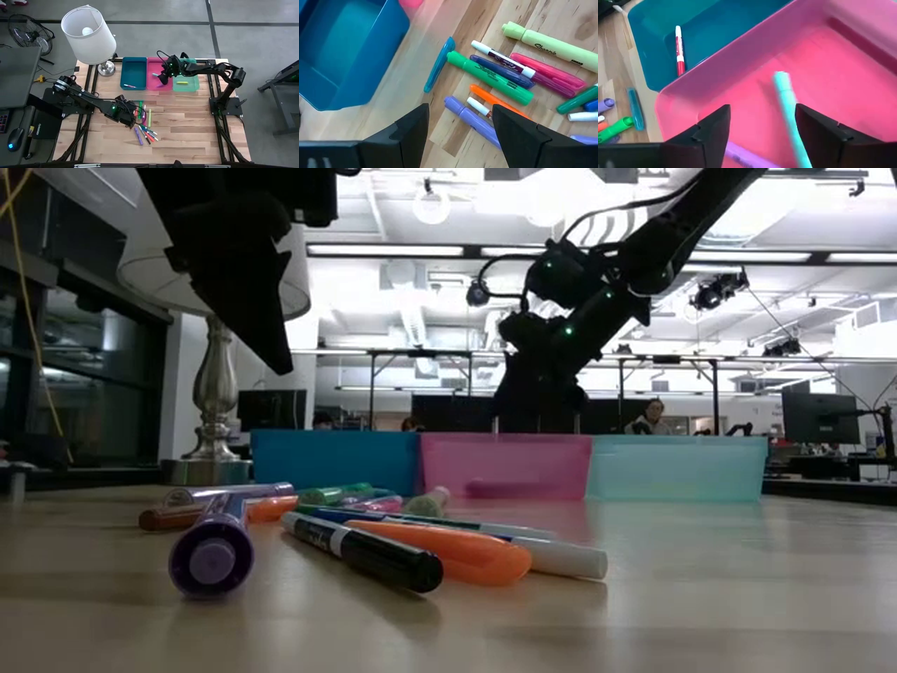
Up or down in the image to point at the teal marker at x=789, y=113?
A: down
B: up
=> A: down
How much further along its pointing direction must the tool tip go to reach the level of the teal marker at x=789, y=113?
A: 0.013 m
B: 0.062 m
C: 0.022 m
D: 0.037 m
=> B: 0.062 m
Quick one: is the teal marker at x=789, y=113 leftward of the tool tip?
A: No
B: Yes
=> A: No
